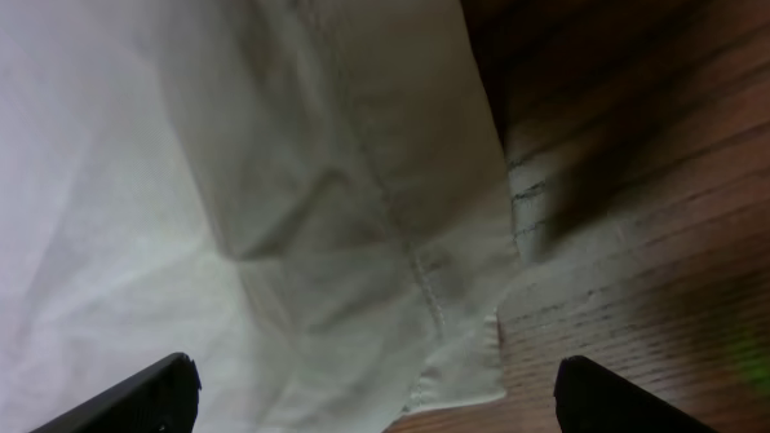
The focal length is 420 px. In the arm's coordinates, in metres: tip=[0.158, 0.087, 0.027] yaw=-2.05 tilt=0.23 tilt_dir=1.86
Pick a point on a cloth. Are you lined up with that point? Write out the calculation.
Cloth: at (238, 193)
Going straight down, the gripper lands at: (392, 292)
Offset right in the image ≈ -0.043 m
Offset up in the image ≈ 0.026 m
Image right, in the arm's axes = (cos(yaw), sin(yaw)) = (cos(-2.05), sin(-2.05)) = (-0.461, -0.887)
Image up, in the arm's axes = (-sin(yaw), cos(yaw)) = (0.887, -0.461)
Move = offset right · image right + offset up · image up = -0.043 · (-0.461, -0.887) + 0.026 · (0.887, -0.461) = (0.043, 0.026) m
Target = tip + move = (0.158, 0.087) + (0.043, 0.026) = (0.201, 0.113) m
Distance to move = √(0.043² + 0.026²) = 0.050 m
Lined up (within 0.02 m)? 0.050 ≥ 0.02, so no
